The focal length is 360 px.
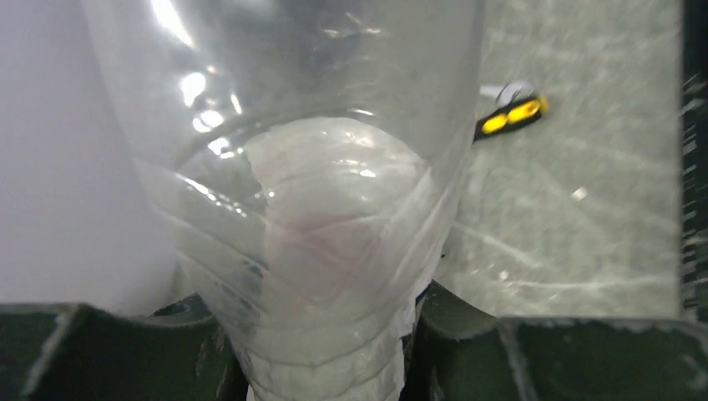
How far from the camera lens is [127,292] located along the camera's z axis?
2.001 feet

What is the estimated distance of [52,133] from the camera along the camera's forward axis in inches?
20.56

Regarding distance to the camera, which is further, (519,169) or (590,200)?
(519,169)

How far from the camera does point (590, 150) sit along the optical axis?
1.145 feet

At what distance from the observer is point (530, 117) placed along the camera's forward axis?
368mm

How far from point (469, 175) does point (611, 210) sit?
138 millimetres

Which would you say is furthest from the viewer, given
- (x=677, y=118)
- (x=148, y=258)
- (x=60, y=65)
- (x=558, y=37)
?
(x=148, y=258)

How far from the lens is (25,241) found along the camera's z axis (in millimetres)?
503

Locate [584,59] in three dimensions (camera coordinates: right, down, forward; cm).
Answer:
(24.4, -15.1, 37.5)

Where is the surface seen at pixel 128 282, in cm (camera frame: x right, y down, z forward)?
(-38.4, 13.6, 60.9)

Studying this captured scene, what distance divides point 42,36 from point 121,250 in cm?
33.4

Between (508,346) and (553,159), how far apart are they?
0.39 m

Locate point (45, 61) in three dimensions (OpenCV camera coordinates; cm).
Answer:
(-44.3, -20.4, 51.4)

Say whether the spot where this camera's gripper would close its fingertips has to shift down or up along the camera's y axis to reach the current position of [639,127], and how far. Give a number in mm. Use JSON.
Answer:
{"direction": "up", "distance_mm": 88}

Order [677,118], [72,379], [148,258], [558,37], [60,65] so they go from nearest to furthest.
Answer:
[72,379] → [677,118] → [558,37] → [60,65] → [148,258]

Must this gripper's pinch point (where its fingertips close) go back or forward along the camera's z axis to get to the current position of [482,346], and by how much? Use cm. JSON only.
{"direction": "back", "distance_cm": 11.5}

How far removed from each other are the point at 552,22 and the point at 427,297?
44.4 cm

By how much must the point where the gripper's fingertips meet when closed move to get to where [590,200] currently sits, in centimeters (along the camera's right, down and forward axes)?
(23.0, -1.9, 18.8)

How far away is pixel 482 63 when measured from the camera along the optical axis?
439 mm

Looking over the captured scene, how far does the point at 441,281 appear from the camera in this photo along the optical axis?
39.4 centimetres

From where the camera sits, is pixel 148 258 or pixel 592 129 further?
pixel 148 258

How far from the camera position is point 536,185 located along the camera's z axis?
0.37 metres

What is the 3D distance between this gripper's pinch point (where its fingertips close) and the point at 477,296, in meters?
0.27

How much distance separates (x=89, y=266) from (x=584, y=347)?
0.69 m

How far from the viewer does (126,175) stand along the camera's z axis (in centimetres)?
60.3

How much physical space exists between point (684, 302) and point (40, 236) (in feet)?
2.47

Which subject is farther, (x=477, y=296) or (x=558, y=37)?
(x=558, y=37)
